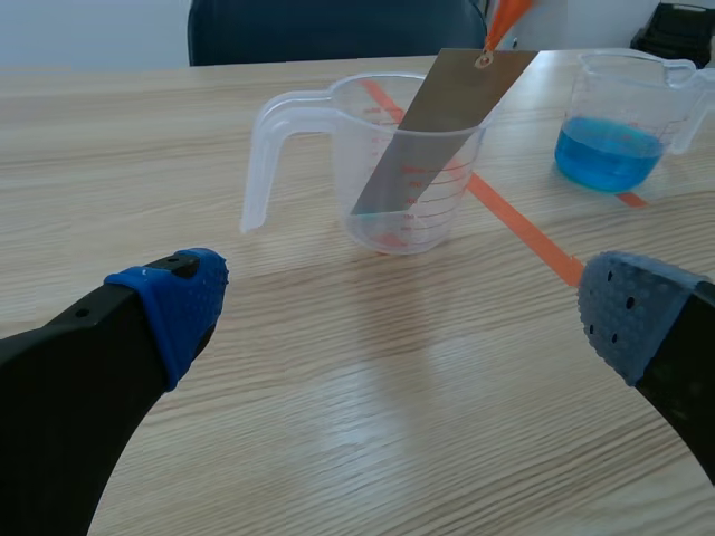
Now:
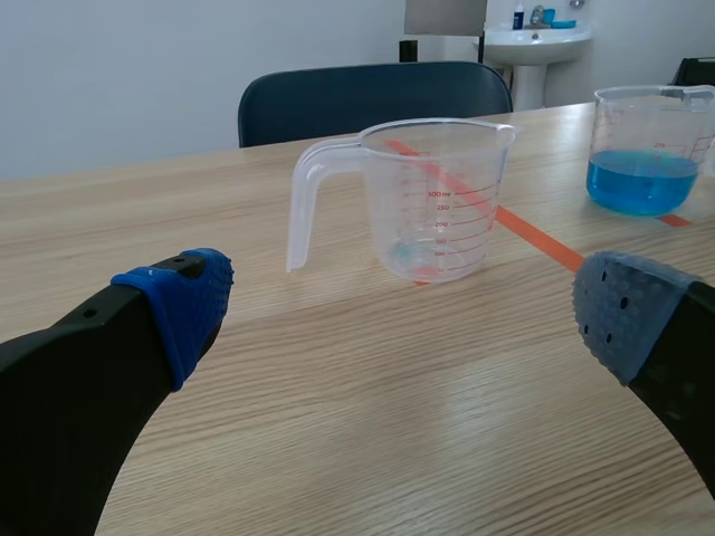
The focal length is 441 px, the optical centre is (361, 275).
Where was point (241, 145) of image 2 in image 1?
[192, 63]
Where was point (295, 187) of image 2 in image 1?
[255, 143]
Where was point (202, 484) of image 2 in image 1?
[153, 474]
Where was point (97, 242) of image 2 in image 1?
[22, 177]
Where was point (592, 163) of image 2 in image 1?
[564, 132]
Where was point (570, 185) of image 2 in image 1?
[536, 150]
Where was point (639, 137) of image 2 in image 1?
[614, 113]
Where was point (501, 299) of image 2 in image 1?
[461, 277]
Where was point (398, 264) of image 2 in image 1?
[361, 232]
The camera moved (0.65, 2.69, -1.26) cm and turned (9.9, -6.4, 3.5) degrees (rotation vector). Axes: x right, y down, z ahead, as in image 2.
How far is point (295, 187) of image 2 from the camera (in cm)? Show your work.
In image 1: (255, 143)
Lens distortion: small
Without the rotation = (255, 143) rotated by (-9.9, 6.4, -3.5) degrees = (304, 229)
Parallax in y = 229 - 187 = 42 px
Pixels from centre = 229 - 275 = -46 px
Depth = (focal length * move down - pixels from centre * move ahead) / parallax = (441 * 2.69 - (-46) * (-1.26)) / 42 = (1186.29 - 57.96) / 42 = 1128.33 / 42 = 26.9 cm
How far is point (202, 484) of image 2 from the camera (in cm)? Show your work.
In image 1: (153, 474)
Lens distortion: small
Without the rotation = (153, 474) rotated by (-9.9, 6.4, -3.5) degrees = (208, 574)
Parallax in y = 574 - 484 = 90 px
Pixels from centre = 574 - 275 = 299 px
Depth = (focal length * move down - pixels from centre * move ahead) / parallax = (441 * 2.69 - 299 * (-1.26)) / 90 = (1186.29 - (-376.74)) / 90 = 1563.03 / 90 = 17.4 cm
